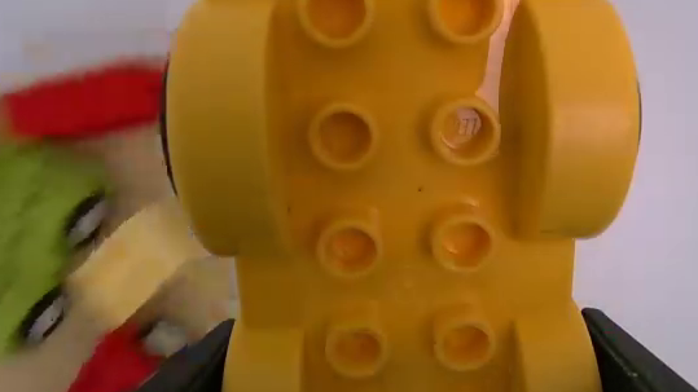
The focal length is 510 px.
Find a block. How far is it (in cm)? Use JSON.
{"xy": [402, 272], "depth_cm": 7.8}
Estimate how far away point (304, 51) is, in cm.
6.9
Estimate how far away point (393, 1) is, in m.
0.069
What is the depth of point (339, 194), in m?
0.074
